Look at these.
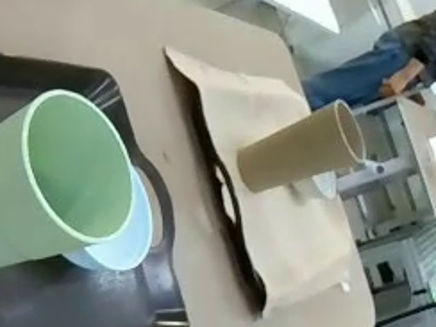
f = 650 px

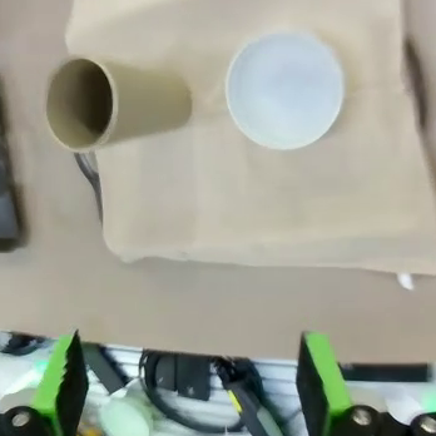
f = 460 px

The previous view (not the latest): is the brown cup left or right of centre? right
